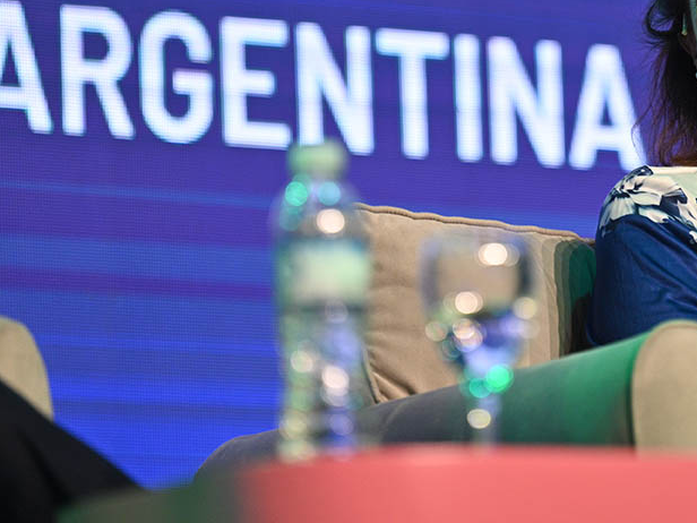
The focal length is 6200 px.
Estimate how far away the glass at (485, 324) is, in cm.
417.0
